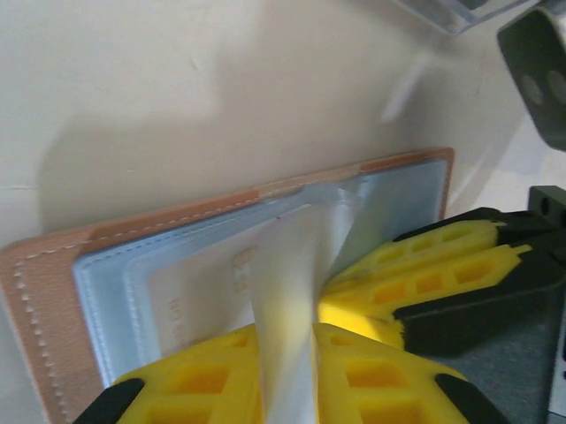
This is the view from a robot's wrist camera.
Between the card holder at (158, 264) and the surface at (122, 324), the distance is 1.6cm.
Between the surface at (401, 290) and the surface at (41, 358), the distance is 9.3cm.
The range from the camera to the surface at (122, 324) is 8.1cm.
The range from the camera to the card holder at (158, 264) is 8.2cm.
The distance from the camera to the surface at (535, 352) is 8.0cm.
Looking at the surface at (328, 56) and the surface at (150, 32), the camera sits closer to the surface at (150, 32).
